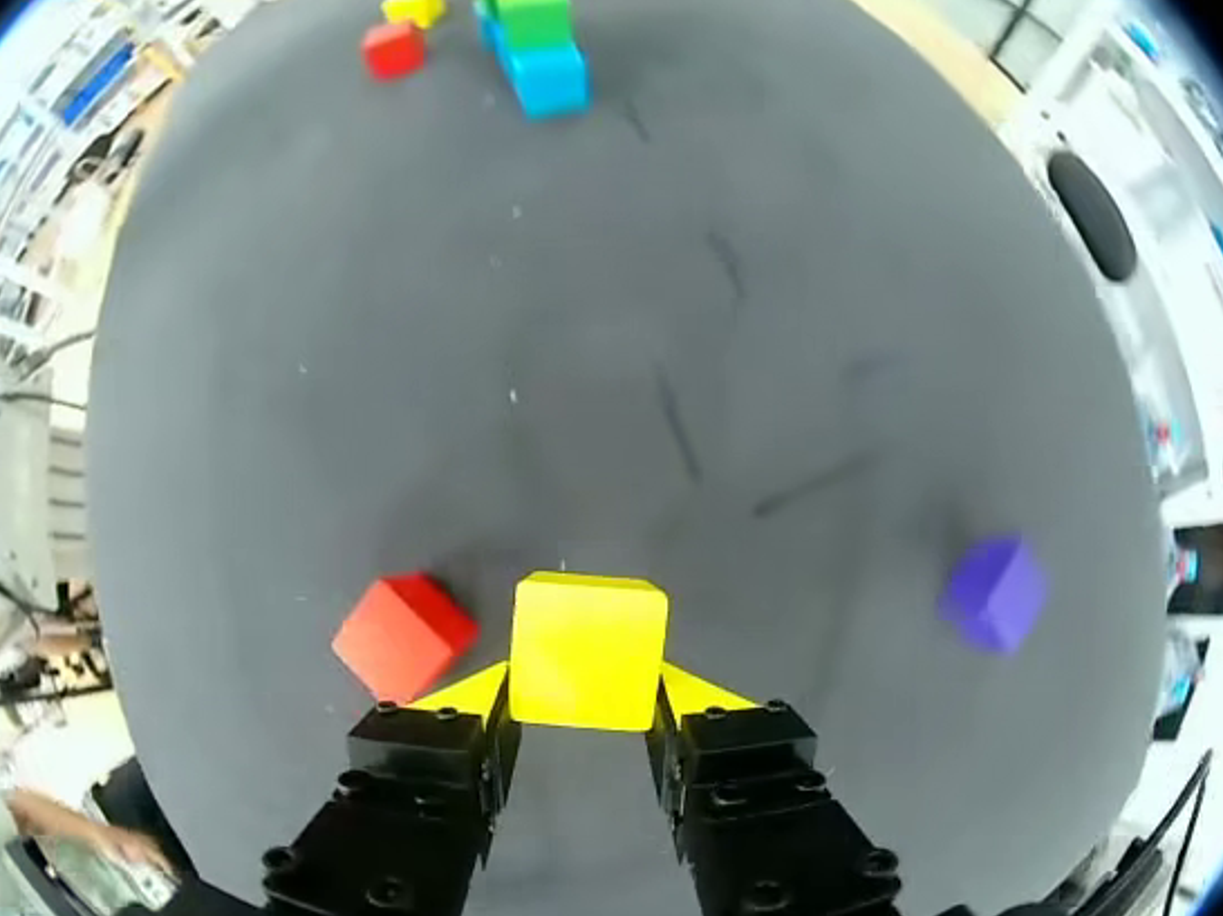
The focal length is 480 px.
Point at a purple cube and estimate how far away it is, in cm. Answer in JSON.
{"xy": [995, 596], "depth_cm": 11.7}
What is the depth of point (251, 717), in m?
0.149
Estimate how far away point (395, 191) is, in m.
0.170
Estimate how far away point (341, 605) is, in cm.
15.3
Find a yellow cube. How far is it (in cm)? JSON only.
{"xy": [587, 634], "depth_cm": 9.1}
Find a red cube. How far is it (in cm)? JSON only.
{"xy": [408, 630], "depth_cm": 12.1}
